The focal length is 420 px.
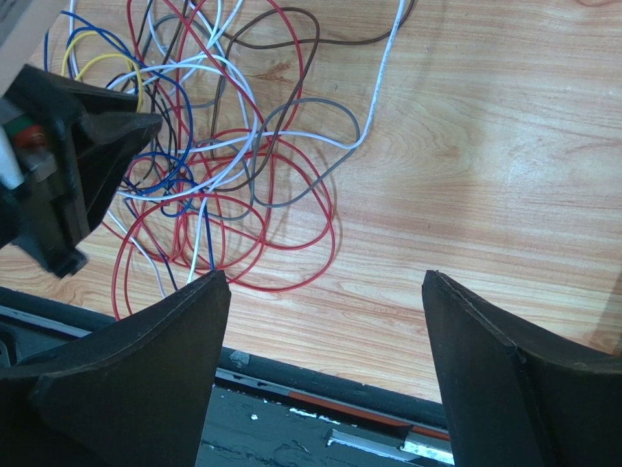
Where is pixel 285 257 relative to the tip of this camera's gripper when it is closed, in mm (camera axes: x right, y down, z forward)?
(-22, -1, 134)

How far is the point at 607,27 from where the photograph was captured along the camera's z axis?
19.0 centimetres

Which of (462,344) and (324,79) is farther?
(324,79)

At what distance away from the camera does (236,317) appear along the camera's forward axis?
1.029ft

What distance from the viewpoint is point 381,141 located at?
0.238m

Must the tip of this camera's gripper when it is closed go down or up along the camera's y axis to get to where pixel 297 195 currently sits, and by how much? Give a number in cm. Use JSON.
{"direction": "up", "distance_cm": 4.1}

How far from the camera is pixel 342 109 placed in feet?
0.786

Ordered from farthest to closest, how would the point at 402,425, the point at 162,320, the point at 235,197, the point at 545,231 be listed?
the point at 402,425 → the point at 235,197 → the point at 545,231 → the point at 162,320

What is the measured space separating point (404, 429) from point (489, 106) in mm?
232

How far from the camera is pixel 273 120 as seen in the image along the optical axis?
0.834ft

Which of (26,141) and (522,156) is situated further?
(522,156)

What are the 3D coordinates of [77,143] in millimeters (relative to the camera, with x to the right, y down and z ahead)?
(-87, -34, 158)

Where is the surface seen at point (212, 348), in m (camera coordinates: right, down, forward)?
(-0.030, 0.035, 0.129)

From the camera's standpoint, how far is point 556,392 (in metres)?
0.060

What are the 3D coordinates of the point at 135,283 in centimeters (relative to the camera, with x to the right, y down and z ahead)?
(-13.7, 3.9, 33.2)

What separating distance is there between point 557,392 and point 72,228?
18.7cm

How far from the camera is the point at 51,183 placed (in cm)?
15.2

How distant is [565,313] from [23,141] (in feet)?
0.892

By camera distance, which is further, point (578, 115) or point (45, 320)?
point (45, 320)

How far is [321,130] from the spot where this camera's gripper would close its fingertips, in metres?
0.125

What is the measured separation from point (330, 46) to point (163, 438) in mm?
207

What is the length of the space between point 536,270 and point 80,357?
235 millimetres

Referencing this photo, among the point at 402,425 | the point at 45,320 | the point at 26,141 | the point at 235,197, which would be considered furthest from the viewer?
the point at 45,320

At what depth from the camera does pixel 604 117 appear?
20.1 centimetres

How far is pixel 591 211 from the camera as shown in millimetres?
217

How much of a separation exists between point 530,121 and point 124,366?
21.7 cm

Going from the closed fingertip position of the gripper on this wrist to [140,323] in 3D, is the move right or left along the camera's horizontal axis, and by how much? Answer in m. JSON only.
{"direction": "left", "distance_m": 0.043}
